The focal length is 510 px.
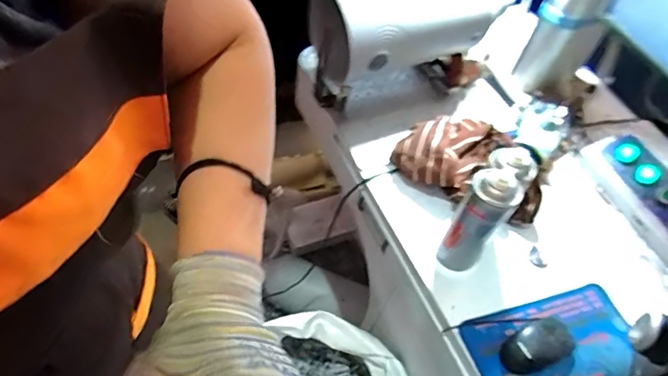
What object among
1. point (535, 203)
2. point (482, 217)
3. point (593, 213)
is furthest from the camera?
point (593, 213)

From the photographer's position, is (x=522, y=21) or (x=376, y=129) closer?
(x=376, y=129)

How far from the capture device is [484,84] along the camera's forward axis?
1.19 m

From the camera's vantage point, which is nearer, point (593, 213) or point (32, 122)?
point (32, 122)

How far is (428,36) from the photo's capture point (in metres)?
0.94

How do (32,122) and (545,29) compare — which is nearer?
(32,122)

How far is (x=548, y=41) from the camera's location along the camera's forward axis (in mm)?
1086

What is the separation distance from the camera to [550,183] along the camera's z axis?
3.485 ft

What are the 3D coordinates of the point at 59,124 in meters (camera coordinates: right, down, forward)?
(-0.125, -0.029, 0.222)

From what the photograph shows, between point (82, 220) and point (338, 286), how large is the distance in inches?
52.48

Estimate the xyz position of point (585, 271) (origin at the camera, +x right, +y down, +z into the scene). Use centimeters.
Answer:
(46.1, 15.6, 98.4)

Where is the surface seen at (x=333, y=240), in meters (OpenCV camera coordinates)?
(-0.006, 0.177, 1.695)

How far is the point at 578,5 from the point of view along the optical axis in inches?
48.53

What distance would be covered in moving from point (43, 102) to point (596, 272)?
0.99m

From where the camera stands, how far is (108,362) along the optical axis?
43.5 cm

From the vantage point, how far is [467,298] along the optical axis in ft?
2.78

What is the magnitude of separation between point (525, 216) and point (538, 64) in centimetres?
39.4

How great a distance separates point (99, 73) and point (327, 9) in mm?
703

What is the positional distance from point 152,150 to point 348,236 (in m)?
1.40

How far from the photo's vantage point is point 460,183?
0.93 meters

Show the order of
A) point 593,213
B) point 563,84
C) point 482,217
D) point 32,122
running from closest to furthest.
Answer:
point 32,122 → point 482,217 → point 593,213 → point 563,84

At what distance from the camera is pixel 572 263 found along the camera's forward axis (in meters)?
1.00

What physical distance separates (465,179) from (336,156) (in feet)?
0.88
